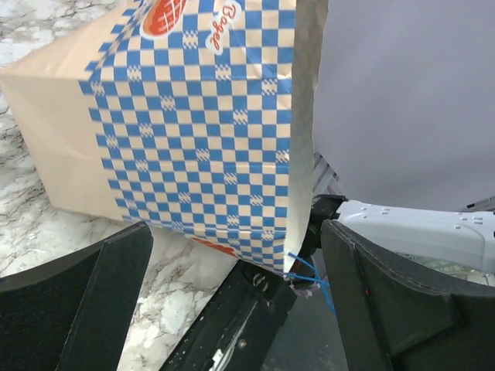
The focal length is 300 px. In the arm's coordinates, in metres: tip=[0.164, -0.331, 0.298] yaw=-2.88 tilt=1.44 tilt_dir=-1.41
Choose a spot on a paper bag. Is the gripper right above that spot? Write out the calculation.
Paper bag: pixel (164, 116)
Spot straight below the gripper: (93, 306)
Gap right in the picture ≈ -0.026 m (measured in the arm's xy plane; from this camera angle, the point appears right of the landing spot)
Gap up in the picture ≈ 0.106 m
Picture right, in the arm's axes = (cos(yaw), sin(yaw)) = (cos(-2.88), sin(-2.88)) = (-0.966, -0.259)
Picture up, in the arm's axes = (-sin(yaw), cos(yaw)) = (0.259, -0.966)
Move = gap right × picture right + gap up × picture up = -0.026 × (-0.966, -0.259) + 0.106 × (0.259, -0.966) = (0.053, -0.096) m
Goal = tip + move = (0.164, -0.331) + (0.053, -0.096) = (0.217, -0.427) m
Length of the move = √(0.053² + (-0.096)²) = 0.110 m
Lined up (within 0.02 m)? 0.110 ≥ 0.02, so no
